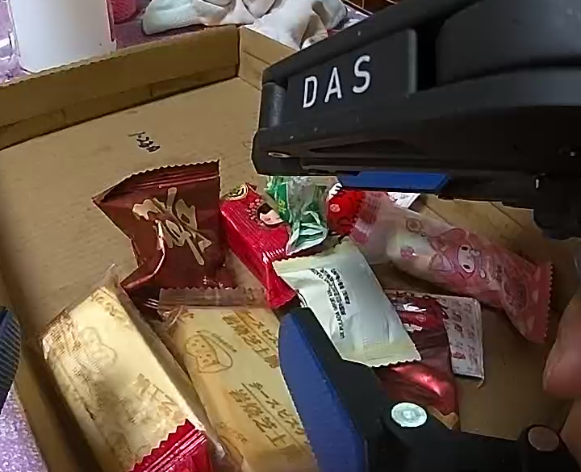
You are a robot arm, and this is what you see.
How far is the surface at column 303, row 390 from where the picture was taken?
I'd estimate 104 mm.
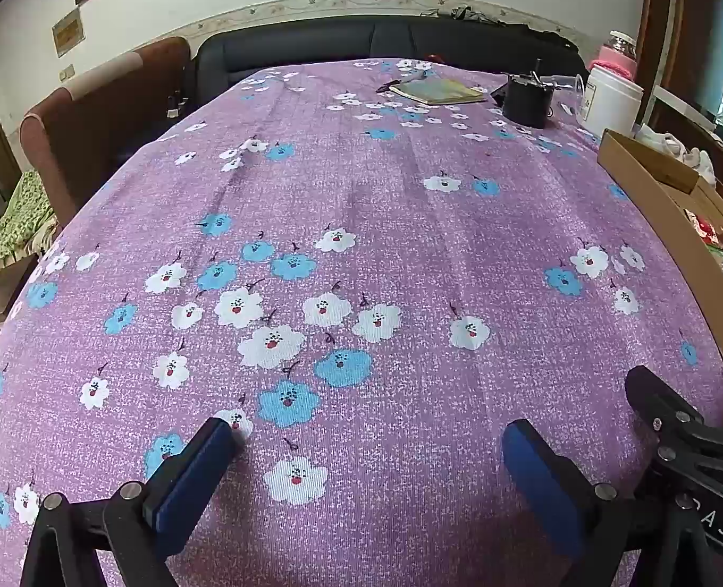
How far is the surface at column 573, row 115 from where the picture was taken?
I'd estimate 370 mm.
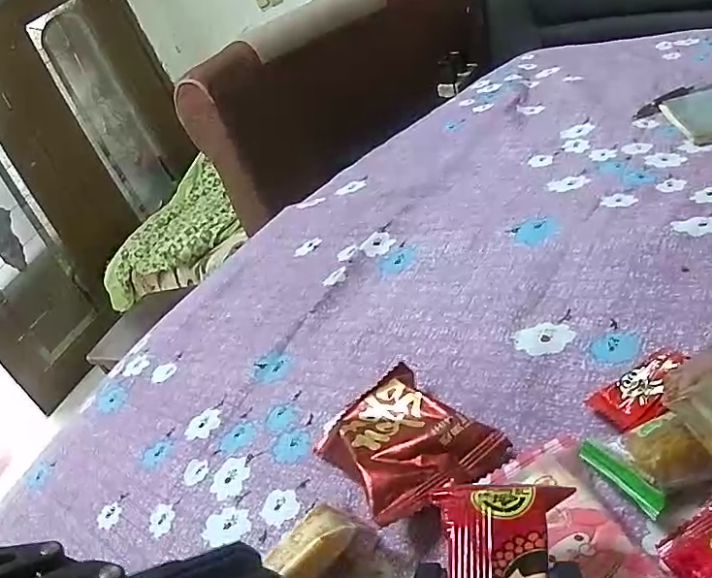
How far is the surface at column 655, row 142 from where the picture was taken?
I'd estimate 348 mm.
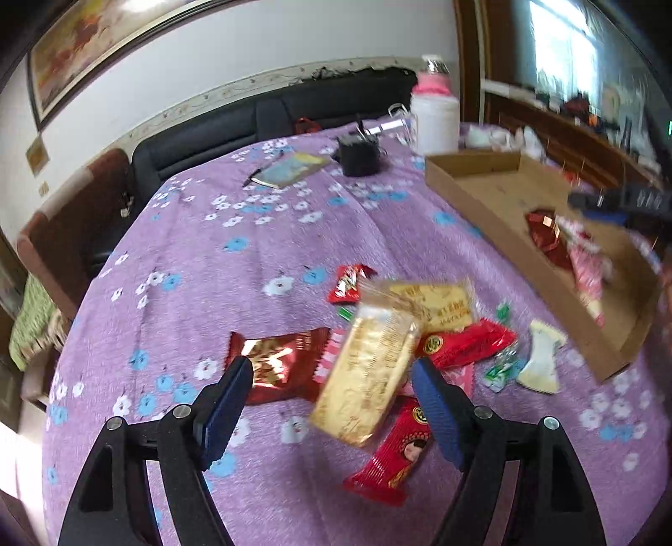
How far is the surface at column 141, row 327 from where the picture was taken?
I'd estimate 205 mm.
